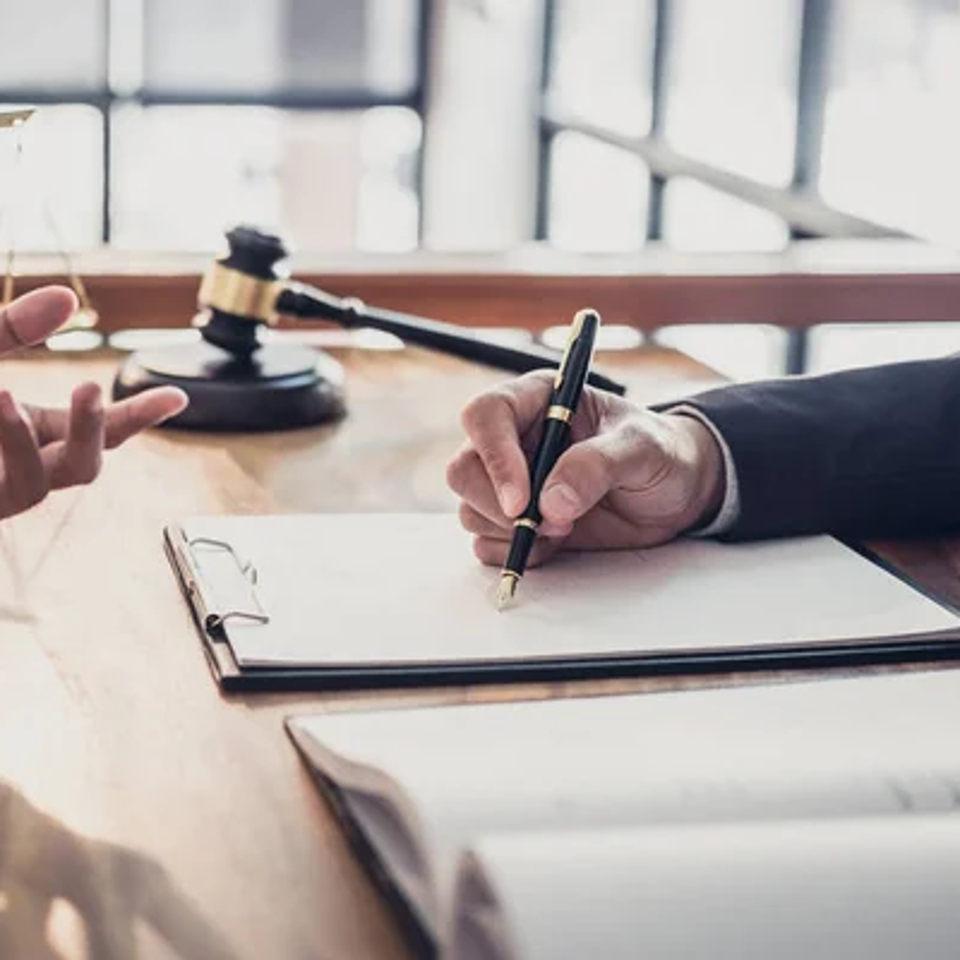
Question: Please tell me the depth of the clipboard as seen from the camera. Round it. Answer in a sentence.
Answer: From the lens, the clipboard is about 108 cm away.

Question: Let me check the distance from the clipboard seen at (236,596) to the fountain pen seen at (550,445). Round it. Answer in a sentence.
Answer: The distance from the clipboard seen at (236,596) to the fountain pen seen at (550,445) is 15 cm.

